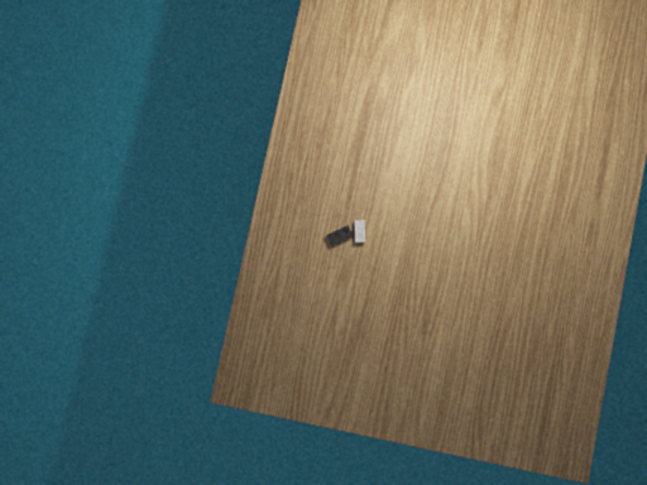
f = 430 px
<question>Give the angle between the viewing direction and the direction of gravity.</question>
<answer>3°</answer>
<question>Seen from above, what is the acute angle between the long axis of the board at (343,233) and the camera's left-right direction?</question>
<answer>25°</answer>
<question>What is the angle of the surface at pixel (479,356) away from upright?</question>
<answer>90°</answer>
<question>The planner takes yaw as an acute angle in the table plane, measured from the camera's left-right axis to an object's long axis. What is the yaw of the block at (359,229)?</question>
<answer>88°</answer>
